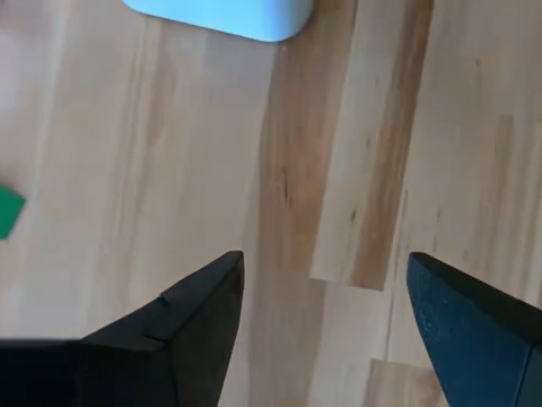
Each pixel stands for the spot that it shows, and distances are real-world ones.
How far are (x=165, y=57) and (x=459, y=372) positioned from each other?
0.226 meters

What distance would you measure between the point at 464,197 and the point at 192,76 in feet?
0.588

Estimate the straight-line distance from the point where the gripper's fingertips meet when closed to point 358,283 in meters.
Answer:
0.115

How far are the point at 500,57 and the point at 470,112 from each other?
0.121 ft

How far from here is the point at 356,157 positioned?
0.705 ft

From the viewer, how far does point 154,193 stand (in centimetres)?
23.1

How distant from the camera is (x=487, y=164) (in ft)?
0.672

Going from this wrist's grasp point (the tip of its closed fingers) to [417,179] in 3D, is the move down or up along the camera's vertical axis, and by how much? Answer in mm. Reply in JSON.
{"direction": "up", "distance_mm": 34}

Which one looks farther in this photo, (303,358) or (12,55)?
(12,55)

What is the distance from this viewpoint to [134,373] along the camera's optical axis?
46 mm

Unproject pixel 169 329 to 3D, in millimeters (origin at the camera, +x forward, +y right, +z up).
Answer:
(63, -17, -21)

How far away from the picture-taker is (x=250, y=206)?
0.223m

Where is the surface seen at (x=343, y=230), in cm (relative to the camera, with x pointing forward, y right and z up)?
(21.6, 4.4, -1.6)

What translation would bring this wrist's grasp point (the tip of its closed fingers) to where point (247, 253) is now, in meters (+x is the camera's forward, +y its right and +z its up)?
(0.115, -0.032, -0.010)

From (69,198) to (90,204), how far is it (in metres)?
0.015

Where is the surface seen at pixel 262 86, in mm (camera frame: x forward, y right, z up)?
(223, -5, 71)

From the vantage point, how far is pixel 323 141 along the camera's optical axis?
21.8cm

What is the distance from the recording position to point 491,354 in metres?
0.067

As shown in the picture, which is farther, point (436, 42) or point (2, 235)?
point (2, 235)

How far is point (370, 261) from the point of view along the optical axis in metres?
0.214

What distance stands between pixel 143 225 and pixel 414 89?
18.3cm

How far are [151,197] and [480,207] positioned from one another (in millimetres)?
198

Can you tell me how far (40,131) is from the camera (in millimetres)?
241

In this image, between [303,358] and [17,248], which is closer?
[303,358]

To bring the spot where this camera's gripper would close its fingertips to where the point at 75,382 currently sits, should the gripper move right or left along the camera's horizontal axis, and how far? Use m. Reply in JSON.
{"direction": "left", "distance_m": 0.038}
